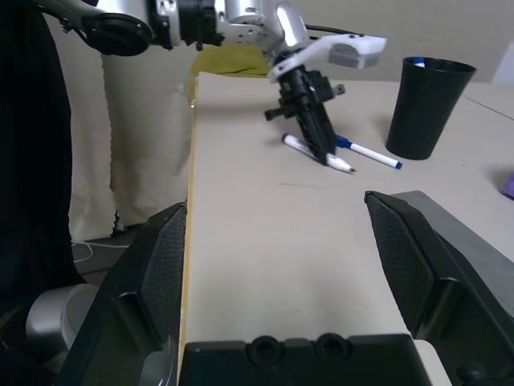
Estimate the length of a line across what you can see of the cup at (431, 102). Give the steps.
Physical size ≈ 12.9 cm
Edge pixels: (420, 159), (440, 59)
Size in pixels = √((440 - 420)² + (159 - 59)²) = 102 px
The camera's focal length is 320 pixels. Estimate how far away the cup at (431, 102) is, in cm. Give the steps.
Distance from the camera = focal length × physical size / size in pixels = 320 × 12.9 / 102 = 40.5 cm
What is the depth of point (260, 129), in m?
0.48
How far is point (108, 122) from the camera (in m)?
1.10
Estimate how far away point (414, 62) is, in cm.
40.3
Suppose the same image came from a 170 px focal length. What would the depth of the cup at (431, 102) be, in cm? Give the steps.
Distance from the camera = focal length × physical size / size in pixels = 170 × 12.9 / 102 = 21.5 cm
